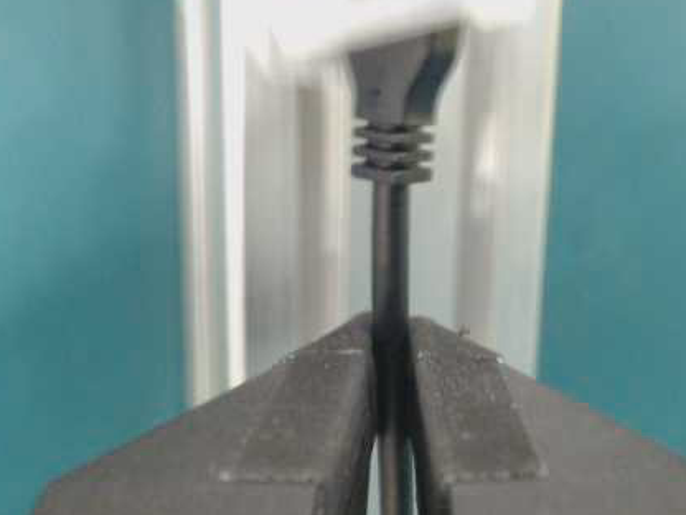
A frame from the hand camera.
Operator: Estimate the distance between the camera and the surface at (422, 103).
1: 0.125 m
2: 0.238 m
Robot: 1
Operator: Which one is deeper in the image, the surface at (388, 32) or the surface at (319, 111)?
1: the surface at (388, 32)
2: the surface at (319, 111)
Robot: 2
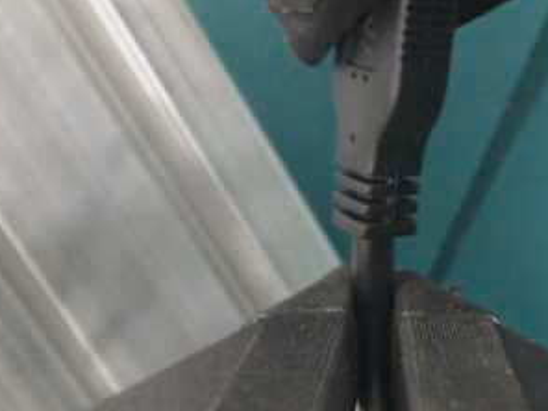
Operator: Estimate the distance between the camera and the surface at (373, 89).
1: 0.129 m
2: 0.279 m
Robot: 1
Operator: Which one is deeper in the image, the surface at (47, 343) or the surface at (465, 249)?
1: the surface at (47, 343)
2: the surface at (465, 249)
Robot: 2
